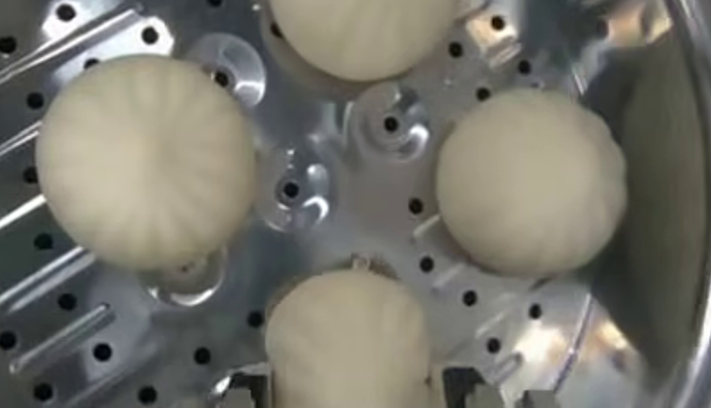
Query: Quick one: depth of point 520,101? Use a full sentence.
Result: Point 520,101 is at a depth of 22.5 cm.
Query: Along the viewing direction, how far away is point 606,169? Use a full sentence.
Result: The distance between the lens and point 606,169 is 21.3 cm.
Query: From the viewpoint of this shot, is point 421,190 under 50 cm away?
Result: yes
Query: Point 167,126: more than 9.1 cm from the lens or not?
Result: yes
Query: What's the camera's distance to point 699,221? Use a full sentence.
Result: From the viewpoint of this photo, point 699,221 is 20.3 cm away.
